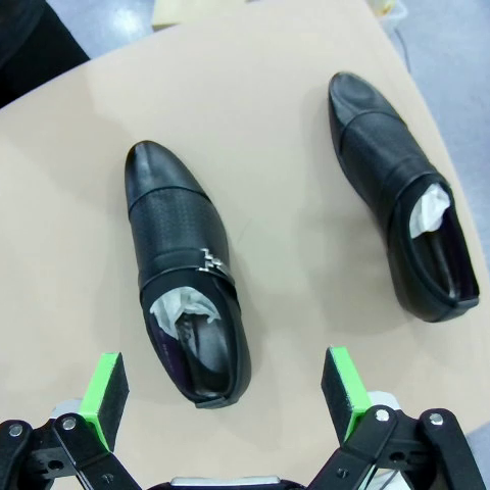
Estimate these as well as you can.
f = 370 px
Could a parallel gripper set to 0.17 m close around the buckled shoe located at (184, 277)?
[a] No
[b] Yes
[b] Yes

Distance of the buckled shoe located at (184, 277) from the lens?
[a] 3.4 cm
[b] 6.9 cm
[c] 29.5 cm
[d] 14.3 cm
[c] 29.5 cm

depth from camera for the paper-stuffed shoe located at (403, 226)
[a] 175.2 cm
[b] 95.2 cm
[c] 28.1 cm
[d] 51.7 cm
[c] 28.1 cm

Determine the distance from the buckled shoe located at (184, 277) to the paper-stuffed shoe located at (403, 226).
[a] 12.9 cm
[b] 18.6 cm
[b] 18.6 cm

